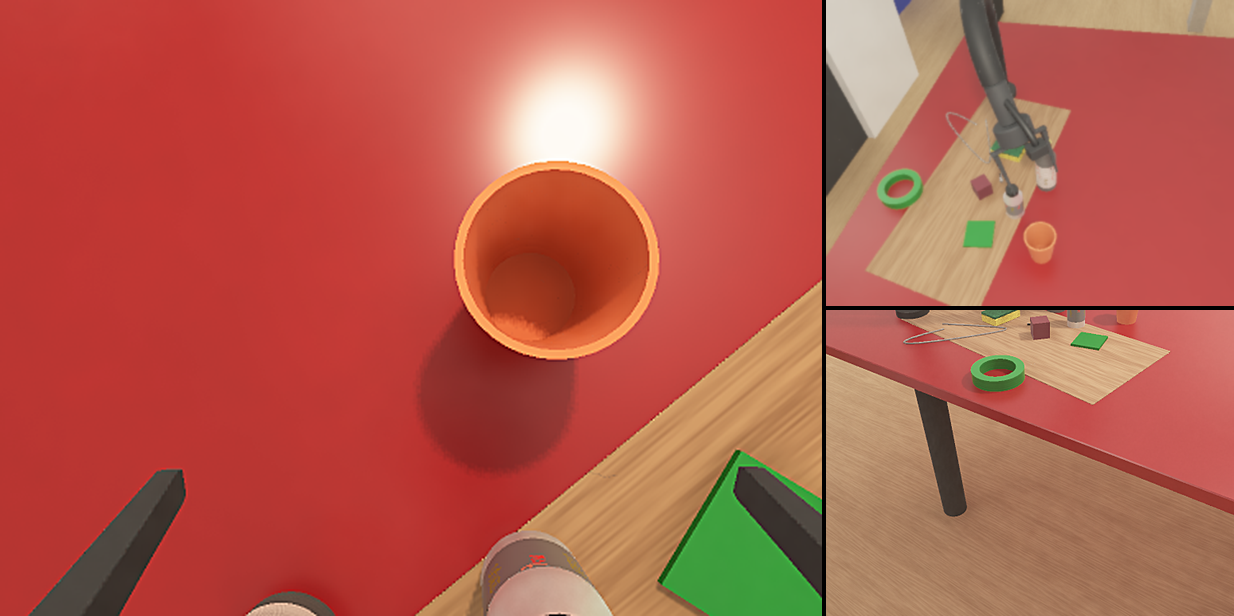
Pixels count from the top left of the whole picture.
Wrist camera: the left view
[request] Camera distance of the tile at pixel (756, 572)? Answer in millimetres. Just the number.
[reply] 245
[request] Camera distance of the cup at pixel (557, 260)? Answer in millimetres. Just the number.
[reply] 274
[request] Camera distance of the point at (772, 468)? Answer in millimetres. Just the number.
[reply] 255
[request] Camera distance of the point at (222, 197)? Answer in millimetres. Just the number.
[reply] 298
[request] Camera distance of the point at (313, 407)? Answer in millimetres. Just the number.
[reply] 279
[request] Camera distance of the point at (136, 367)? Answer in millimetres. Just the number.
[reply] 290
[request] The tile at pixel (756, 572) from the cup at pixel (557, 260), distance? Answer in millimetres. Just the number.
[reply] 160
